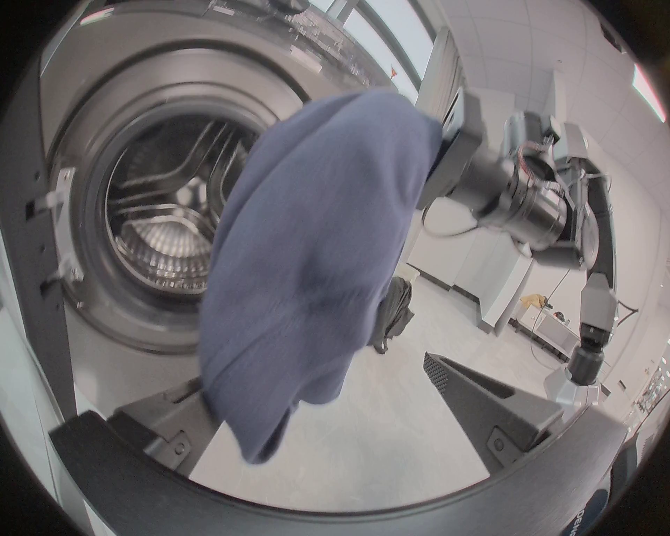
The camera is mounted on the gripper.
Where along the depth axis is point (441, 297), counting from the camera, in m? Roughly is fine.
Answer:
Approximately 1.82 m
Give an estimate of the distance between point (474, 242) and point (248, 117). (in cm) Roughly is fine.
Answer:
Approximately 253 cm
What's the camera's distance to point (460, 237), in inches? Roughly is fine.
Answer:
Approximately 76 in
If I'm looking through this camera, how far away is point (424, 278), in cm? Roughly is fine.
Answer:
Approximately 227 cm
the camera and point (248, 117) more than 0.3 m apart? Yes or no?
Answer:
No
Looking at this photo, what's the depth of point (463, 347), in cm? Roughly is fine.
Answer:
Approximately 100 cm
